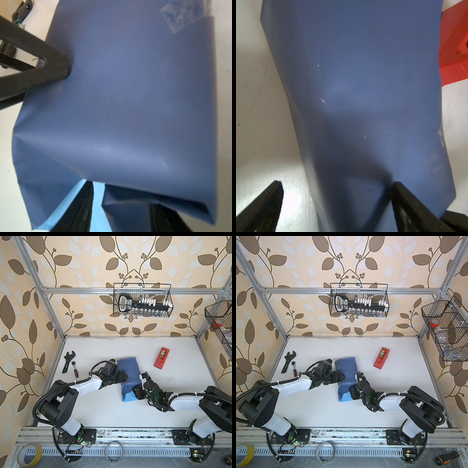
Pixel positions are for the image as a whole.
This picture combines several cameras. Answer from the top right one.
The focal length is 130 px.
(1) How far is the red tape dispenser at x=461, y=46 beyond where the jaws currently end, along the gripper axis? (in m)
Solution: 0.185 m.
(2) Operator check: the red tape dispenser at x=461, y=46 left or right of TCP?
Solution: Right.
